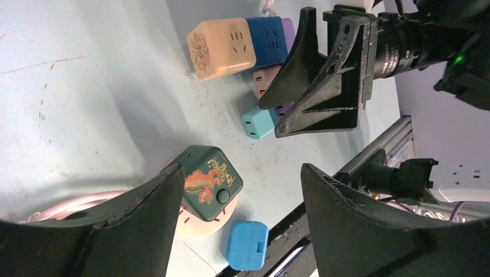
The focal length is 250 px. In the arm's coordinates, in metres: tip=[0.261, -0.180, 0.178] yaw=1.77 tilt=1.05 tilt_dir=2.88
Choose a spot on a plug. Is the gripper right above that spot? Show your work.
Plug: pixel (220, 44)
Where the gripper would land: (153, 155)
Error right in the picture ≈ 0.050 m
Error up in the picture ≈ 0.120 m
Picture right, in the arm's axes = (cos(yaw), sin(yaw)) = (cos(1.77), sin(1.77)) = (-0.198, 0.980)
Picture up, in the arm's axes = (-sin(yaw), cos(yaw)) = (-0.980, -0.198)
Move = error right · picture right + error up · picture up = 0.050 · (-0.198, 0.980) + 0.120 · (-0.980, -0.198) = (-0.128, 0.025) m
New position = tip + move = (0.261, -0.180) + (-0.128, 0.025) = (0.133, -0.155) m
Distance to move = √((-0.128)² + 0.025²) = 0.130 m
Lined up (within 0.02 m)? 0.130 ≥ 0.02, so no
